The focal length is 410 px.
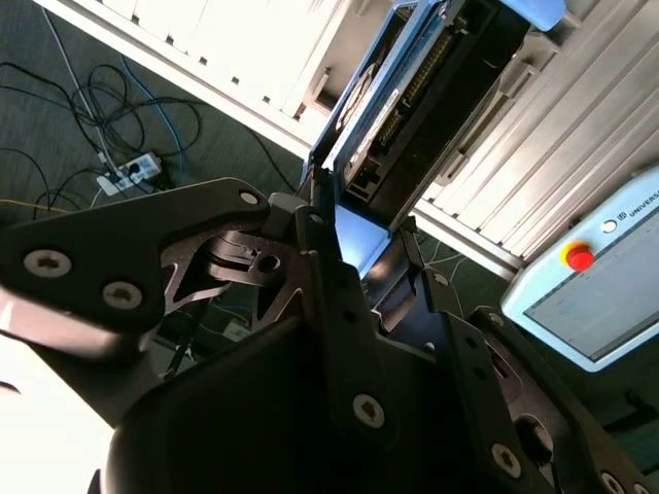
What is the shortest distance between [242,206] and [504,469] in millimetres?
79

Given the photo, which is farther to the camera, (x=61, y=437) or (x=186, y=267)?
(x=186, y=267)

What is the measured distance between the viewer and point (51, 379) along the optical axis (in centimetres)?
6.1

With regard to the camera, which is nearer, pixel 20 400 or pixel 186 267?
pixel 20 400

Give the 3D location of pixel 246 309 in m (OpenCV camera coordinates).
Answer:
(-0.322, 0.253, 1.615)

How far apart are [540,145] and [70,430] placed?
0.531m

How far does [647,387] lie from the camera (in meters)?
1.708

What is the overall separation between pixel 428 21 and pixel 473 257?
475 mm

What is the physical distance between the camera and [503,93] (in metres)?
0.444

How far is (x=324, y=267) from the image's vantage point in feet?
0.309

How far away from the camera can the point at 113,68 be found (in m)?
1.243

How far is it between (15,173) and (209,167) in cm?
70.0

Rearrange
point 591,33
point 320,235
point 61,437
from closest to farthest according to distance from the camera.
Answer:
1. point 61,437
2. point 320,235
3. point 591,33

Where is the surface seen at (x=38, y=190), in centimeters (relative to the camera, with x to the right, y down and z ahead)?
(-104.2, -19.6, 145.1)

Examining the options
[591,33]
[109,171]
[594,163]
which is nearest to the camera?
[591,33]

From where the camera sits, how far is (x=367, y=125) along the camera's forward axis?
0.465ft

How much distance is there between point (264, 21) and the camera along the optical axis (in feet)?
1.403

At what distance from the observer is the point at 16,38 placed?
1.211 metres

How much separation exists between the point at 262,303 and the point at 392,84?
0.274 feet

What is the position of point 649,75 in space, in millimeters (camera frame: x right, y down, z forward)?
(350, -185, 439)

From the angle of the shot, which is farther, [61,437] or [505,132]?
[505,132]

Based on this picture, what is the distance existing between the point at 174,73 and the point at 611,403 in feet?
6.978

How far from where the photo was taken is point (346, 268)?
0.321 ft
